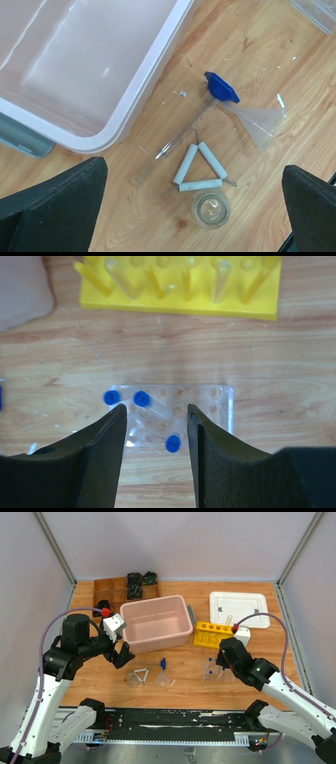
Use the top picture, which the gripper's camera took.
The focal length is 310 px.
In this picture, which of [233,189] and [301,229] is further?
[233,189]

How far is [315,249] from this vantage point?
10.2 centimetres

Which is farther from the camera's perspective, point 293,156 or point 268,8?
point 268,8

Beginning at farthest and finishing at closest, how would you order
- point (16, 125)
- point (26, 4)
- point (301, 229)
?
point (26, 4), point (16, 125), point (301, 229)

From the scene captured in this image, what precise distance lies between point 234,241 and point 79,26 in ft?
1.18

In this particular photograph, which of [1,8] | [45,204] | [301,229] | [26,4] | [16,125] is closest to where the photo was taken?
[45,204]

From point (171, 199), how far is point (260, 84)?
0.647ft

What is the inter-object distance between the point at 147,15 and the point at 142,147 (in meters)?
0.19

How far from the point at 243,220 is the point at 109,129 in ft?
0.72

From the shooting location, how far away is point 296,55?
16.55 inches

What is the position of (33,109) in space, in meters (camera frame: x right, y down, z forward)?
(-0.149, -0.019, 0.356)

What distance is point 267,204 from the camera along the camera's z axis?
386 millimetres

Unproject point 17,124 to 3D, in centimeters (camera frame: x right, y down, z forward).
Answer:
(-14.1, -0.1, 30.1)

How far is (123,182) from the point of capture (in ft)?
1.32

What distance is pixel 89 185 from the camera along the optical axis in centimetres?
13.0

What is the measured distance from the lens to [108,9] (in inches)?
17.60

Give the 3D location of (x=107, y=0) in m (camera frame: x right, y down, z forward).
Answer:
(-0.086, -0.181, 0.450)

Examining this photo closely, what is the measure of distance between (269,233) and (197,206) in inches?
4.99

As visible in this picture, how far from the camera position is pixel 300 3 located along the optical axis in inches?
16.79

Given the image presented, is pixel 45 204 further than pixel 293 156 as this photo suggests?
No

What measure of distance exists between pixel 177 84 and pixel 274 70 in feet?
0.45

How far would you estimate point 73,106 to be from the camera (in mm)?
423

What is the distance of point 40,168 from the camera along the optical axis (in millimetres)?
414
